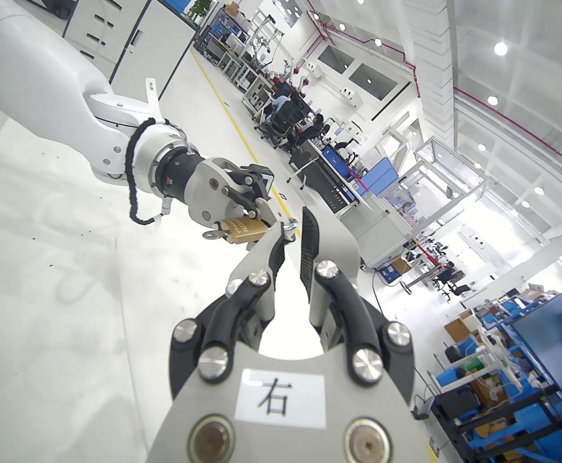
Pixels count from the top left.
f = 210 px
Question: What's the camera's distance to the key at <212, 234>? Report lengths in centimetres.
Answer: 21.2 centimetres

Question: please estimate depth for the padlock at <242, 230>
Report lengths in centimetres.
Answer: 19.4 centimetres

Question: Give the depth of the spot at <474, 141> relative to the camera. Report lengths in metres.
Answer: 5.114 metres

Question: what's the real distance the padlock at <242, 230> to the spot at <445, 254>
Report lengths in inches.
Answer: 288.3 inches

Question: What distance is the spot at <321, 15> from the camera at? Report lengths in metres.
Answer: 5.787 metres

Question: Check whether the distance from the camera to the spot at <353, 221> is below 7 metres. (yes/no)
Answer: yes

